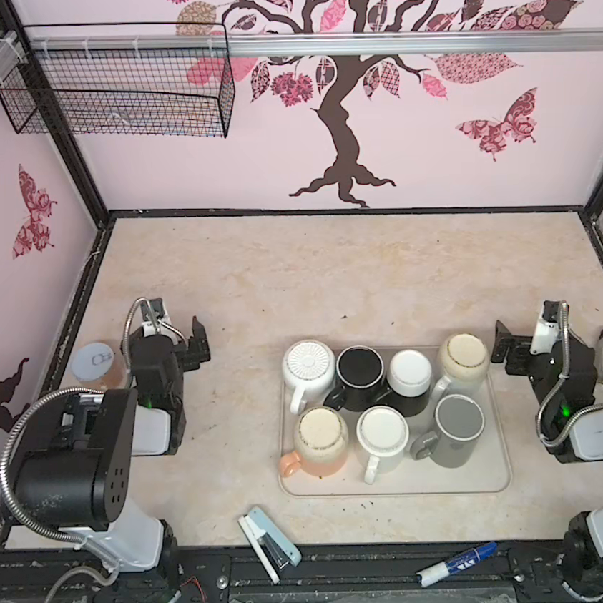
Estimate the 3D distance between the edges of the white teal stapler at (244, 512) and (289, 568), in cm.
10.0
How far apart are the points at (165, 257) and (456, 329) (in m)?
0.644
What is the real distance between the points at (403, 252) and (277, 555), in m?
0.653
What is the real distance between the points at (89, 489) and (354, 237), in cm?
83.0
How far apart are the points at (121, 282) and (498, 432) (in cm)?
80.5
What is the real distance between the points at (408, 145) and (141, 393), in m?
0.763
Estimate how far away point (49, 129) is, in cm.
103.2
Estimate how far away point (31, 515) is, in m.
0.453
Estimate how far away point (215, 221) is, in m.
1.241
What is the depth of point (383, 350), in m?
0.883
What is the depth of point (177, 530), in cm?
79.7
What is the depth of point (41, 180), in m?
1.003
